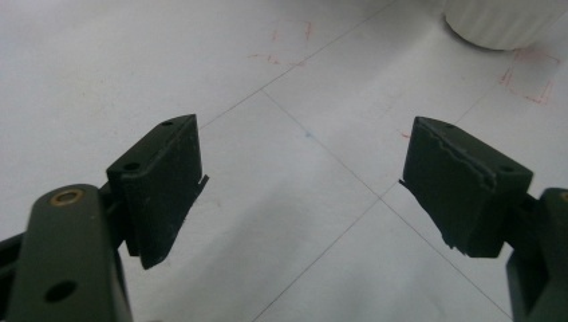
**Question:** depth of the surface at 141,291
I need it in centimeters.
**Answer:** It's about 11.9 centimeters away.

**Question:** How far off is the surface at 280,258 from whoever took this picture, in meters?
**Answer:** I'd say 0.126 meters.

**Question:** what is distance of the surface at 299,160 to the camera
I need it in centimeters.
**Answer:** I'd estimate 15.0 centimeters.

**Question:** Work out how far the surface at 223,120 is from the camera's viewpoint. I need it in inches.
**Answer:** 6.4 inches.

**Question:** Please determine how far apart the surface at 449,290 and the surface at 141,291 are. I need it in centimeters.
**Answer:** 12.7 centimeters or so.

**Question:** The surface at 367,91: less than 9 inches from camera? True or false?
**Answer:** True.

